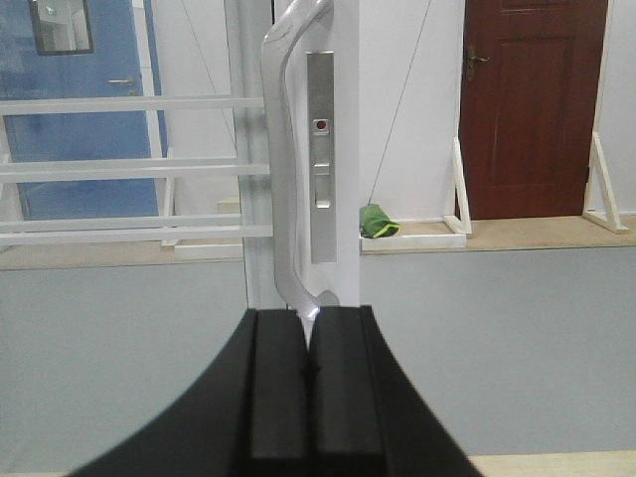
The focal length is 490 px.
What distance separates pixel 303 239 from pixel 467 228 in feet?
8.86

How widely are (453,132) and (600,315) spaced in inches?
55.87

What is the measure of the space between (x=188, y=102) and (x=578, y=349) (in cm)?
182.4

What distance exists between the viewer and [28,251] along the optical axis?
616 mm

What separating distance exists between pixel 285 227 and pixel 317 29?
18.5cm

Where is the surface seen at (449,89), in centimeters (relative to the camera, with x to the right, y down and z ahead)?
(85.5, -78.6, 300.2)

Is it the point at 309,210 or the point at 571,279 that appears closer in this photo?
the point at 309,210

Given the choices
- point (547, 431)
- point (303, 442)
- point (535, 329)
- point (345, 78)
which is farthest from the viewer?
point (535, 329)

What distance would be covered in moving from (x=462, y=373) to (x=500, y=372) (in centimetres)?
12.8

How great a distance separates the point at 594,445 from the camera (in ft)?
4.48

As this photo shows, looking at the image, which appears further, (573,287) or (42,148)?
(573,287)

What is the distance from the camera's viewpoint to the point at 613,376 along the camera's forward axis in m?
1.67

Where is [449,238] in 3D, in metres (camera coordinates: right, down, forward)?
(0.830, 0.114, 2.907)

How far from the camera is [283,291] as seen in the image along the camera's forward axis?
476 millimetres

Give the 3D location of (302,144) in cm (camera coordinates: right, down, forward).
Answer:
(-0.6, -7.3, 47.8)

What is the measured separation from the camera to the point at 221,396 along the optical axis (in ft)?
0.28

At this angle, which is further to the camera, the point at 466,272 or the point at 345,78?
the point at 466,272

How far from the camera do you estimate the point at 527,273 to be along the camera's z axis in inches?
97.76

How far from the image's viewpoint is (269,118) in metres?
0.47

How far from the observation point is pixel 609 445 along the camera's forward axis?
135.8cm

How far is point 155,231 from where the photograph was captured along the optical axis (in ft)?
1.73

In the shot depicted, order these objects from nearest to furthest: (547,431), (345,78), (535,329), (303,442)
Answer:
(303,442)
(345,78)
(547,431)
(535,329)

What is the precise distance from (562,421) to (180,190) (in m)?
1.44
